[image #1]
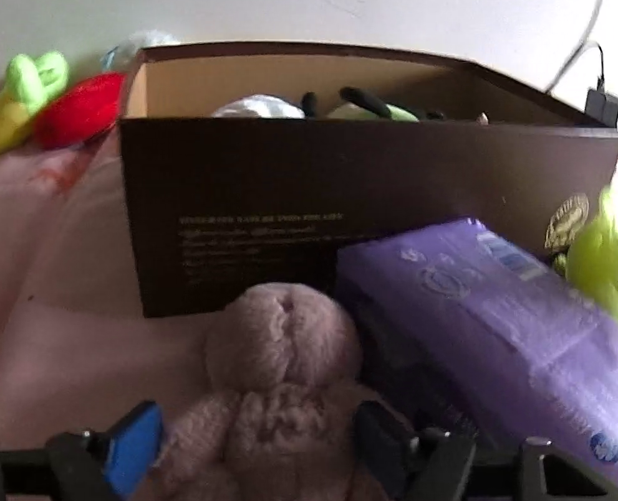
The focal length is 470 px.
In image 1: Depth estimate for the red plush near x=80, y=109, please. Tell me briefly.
Looks like 44.3 cm.
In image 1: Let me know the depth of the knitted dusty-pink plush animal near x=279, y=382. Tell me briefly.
Roughly 14.3 cm from the viewpoint.
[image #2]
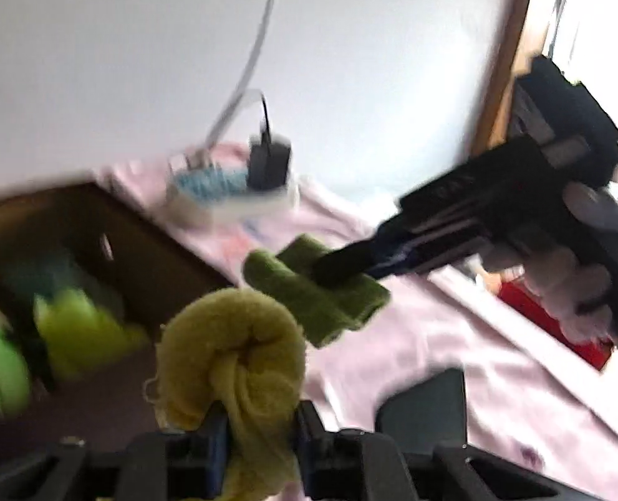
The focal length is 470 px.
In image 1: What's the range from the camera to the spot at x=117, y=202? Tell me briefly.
It's 33.5 cm away.
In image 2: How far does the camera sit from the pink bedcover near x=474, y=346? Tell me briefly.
Around 45.4 cm.
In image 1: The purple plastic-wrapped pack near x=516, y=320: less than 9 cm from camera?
No
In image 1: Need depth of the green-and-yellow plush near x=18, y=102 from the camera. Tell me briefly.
It's 42.1 cm away.
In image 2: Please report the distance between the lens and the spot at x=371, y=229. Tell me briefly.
The depth is 63.7 cm.
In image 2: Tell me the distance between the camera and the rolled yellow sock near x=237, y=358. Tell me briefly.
The depth is 11.9 cm.
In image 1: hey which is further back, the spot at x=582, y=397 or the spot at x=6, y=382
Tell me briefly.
The spot at x=6, y=382 is the farther one.
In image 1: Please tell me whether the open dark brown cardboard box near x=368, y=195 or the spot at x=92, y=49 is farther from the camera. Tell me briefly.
My answer is the spot at x=92, y=49.
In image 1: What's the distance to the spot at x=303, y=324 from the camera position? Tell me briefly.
It's 15.0 cm away.
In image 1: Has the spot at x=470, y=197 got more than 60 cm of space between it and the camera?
No
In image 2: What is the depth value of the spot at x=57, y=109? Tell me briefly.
54.1 cm from the camera.
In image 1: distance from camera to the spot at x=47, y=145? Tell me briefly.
44.7 cm or so.
